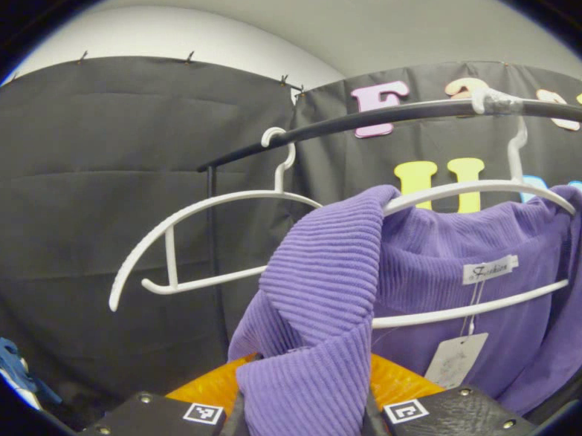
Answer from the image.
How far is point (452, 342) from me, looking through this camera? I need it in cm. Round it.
12 centimeters.
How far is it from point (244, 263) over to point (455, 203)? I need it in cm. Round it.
89 centimeters.
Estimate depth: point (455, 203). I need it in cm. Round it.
73 centimeters.
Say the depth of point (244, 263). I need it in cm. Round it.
98 centimeters.
